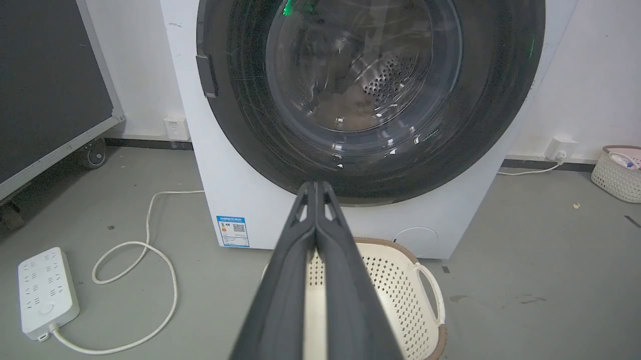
The spot at pixel <291, 14> — depth in millimetres? Reply in plain English. Answer: It's 363 millimeters away.
Does the spot at pixel <571, 40> sit beyond the 1300 millimeters mark from the camera? Write 1 for yes and 0 for no. Answer: 0
Between the spot at pixel <400, 134> and the spot at pixel <514, 93>, which is at greater depth? Reply in plain English. Answer: The spot at pixel <400, 134>.
